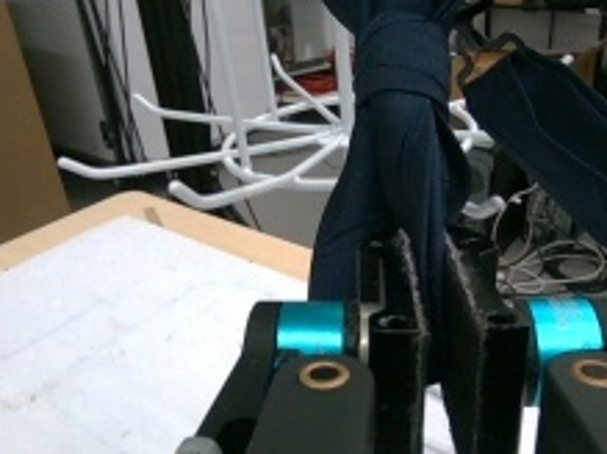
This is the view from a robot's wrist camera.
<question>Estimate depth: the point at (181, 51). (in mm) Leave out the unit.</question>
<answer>1434</answer>
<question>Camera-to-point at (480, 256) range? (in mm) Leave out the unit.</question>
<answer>97</answer>
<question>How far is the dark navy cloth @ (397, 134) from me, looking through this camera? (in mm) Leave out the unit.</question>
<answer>100</answer>
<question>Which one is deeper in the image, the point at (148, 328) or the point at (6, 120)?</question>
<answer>point at (6, 120)</answer>
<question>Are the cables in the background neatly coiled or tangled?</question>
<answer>The cables are tangled in a messy heap.</answer>
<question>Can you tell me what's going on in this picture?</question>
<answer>A black gripper with bright blue-turquoise parts is at a piece of dark navy cloth beside a white-topped table, with a white rack with curved arms and some tangled cables in the background.</answer>
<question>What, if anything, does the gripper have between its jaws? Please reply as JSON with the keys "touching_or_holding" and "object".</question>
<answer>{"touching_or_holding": true, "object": "dark navy cloth"}</answer>
